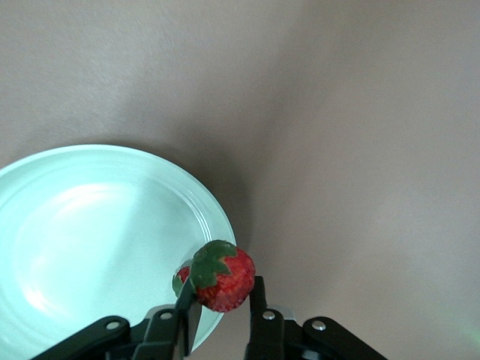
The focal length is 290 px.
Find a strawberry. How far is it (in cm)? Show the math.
Location: (220, 271)
Edge pixels: (193, 257), (242, 302)
Apparent span = √((242 − 193)² + (302 − 257)²) = 67 px
Physical span ≈ 3.3 cm
Depth = focal length × physical span ÷ apparent span = 290 × 3.3 ÷ 67 = 14.3 cm
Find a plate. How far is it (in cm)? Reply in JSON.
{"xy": [102, 221], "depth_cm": 21.8}
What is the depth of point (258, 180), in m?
0.247
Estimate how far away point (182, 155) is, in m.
0.225
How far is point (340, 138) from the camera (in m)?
0.258
